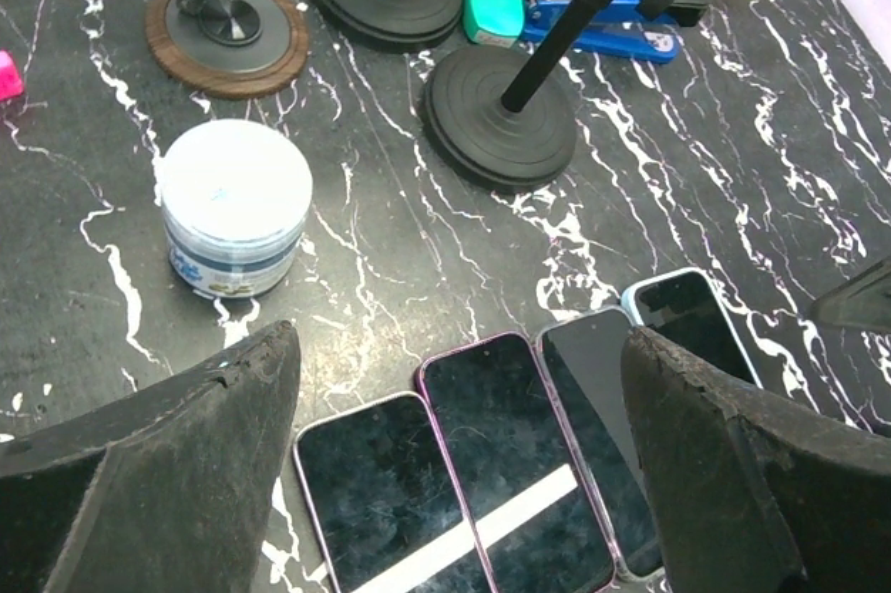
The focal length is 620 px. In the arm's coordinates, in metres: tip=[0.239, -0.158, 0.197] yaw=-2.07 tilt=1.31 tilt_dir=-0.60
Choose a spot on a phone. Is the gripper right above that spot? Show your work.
Phone: at (544, 548)
Where the gripper would land: (328, 436)
Error right in the picture: about 0.117 m
Error up in the picture: about -0.050 m
Picture right, in the arm's axes = (cos(yaw), sin(yaw)) = (cos(-2.07), sin(-2.07)) = (-0.479, -0.878)
Picture up, in the arm's axes = (-sin(yaw), cos(yaw)) = (0.878, -0.479)
Move = error right * picture right + error up * picture up = 0.117 * (-0.479, -0.878) + (-0.050) * (0.878, -0.479) = (-0.100, -0.079) m
Target = tip + move = (0.239, -0.158) + (-0.100, -0.079) = (0.139, -0.237) m
Length of the move = sqrt((-0.100)^2 + (-0.079)^2) = 0.127 m
Lined up (within 0.02 m)? 0.127 >= 0.02, so no
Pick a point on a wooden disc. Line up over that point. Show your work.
Wooden disc: at (225, 86)
Where the gripper would land: (328, 436)
Error right in the picture: about -0.079 m
Error up in the picture: about 0.194 m
Picture right, in the arm's axes = (cos(yaw), sin(yaw)) = (cos(-2.07), sin(-2.07)) = (-0.479, -0.878)
Picture up, in the arm's axes = (-sin(yaw), cos(yaw)) = (0.878, -0.479)
Move = error right * picture right + error up * picture up = -0.079 * (-0.479, -0.878) + 0.194 * (0.878, -0.479) = (0.208, -0.024) m
Target = tip + move = (0.239, -0.158) + (0.208, -0.024) = (0.447, -0.182) m
Length of the move = sqrt(0.208^2 + (-0.024)^2) = 0.209 m
Lined up before the move (within 0.02 m)? 0.209 >= 0.02, so no
